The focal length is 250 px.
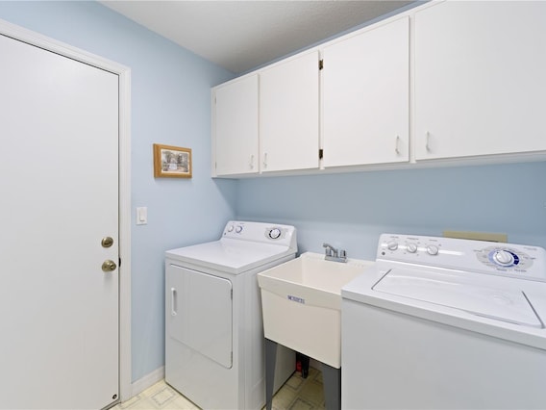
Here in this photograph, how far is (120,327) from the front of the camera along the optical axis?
166cm

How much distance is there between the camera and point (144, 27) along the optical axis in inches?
69.6

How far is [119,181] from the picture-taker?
1648mm

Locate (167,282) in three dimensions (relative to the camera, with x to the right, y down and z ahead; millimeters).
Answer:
(-785, 576, 1835)

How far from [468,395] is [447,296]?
12.4 inches

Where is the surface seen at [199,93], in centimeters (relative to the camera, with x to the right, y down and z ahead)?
(-64, -96, 214)

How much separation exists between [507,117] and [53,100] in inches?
88.5

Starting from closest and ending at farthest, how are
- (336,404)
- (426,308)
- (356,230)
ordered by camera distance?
(426,308), (336,404), (356,230)

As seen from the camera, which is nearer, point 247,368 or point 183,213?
point 247,368

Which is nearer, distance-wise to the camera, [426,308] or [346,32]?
[426,308]

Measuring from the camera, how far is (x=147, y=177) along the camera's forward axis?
180 centimetres

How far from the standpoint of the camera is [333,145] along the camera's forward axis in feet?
5.04

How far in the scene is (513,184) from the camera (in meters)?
1.32

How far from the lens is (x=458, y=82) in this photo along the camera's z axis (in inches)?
45.2

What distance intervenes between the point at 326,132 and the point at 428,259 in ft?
3.04

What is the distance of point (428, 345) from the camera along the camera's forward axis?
88 cm

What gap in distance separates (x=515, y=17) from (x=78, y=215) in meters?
2.36

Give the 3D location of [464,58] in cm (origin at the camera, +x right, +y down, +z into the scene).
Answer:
(87, -67, 113)

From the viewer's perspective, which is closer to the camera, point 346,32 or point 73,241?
point 73,241

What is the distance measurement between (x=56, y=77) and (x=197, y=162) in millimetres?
1004

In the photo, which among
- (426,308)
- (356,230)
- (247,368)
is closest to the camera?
(426,308)

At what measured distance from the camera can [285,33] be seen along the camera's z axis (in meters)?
1.87

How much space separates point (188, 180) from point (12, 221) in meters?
1.07
